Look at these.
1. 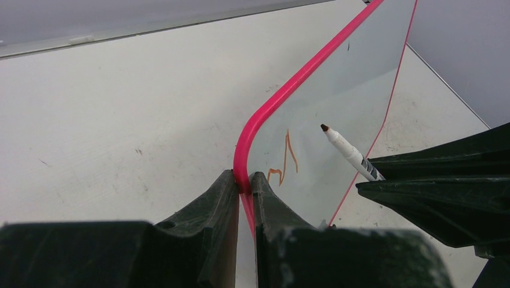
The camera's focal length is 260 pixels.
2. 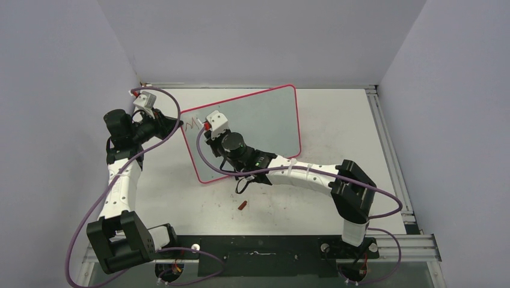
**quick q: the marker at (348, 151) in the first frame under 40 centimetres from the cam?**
yep

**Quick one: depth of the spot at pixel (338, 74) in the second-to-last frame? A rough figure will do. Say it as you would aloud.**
twenty centimetres

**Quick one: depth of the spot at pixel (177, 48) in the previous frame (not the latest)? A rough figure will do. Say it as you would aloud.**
fifty centimetres

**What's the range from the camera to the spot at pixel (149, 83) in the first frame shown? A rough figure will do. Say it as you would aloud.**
forty-five centimetres

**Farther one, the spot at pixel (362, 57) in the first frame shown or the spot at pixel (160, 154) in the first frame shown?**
the spot at pixel (160, 154) in the first frame shown

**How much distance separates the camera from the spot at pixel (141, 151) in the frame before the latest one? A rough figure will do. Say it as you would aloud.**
thirty-nine centimetres

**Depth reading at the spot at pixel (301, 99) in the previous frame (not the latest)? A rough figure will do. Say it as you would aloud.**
sixteen centimetres

